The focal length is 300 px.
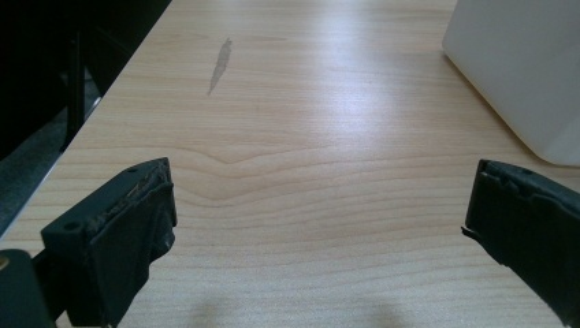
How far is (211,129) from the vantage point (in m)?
0.184

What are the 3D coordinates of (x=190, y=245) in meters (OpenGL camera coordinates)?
(-0.043, -0.035, -0.129)

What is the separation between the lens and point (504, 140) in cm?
19.1

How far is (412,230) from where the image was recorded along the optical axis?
0.140 metres

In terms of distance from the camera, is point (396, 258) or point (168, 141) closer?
point (396, 258)

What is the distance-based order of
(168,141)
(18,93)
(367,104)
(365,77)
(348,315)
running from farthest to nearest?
(18,93), (365,77), (367,104), (168,141), (348,315)

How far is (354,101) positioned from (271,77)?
68mm

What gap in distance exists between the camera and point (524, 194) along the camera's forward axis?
73mm

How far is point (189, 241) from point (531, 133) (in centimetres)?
19.9

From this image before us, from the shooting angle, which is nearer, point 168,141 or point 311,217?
point 311,217

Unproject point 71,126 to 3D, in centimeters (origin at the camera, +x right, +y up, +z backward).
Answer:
(-74.4, 12.9, -100.3)

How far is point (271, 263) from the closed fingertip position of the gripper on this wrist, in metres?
0.040

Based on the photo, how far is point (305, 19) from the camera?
320 mm

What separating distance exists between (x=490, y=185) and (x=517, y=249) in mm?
18

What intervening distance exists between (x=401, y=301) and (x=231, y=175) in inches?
3.88

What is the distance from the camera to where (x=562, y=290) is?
0.066 meters

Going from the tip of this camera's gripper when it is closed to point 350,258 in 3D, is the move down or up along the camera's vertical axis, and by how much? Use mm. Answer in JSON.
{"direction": "down", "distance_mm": 33}

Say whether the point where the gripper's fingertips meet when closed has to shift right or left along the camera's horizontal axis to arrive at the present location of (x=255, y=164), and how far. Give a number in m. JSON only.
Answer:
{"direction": "left", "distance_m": 0.029}

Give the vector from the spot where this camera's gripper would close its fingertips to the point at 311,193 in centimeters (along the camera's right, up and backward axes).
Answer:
(0.1, -0.8, -3.9)

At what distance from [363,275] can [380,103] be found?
13.3 cm

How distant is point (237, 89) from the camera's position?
0.711ft

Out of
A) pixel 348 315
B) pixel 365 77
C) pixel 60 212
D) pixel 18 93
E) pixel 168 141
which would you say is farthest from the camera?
pixel 18 93

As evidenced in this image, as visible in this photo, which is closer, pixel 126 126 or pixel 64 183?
pixel 64 183

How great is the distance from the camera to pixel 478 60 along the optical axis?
0.716ft

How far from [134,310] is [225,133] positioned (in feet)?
0.344

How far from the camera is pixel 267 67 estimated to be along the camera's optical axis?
0.797 feet

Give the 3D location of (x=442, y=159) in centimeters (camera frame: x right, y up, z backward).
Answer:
(9.0, 0.3, -17.5)
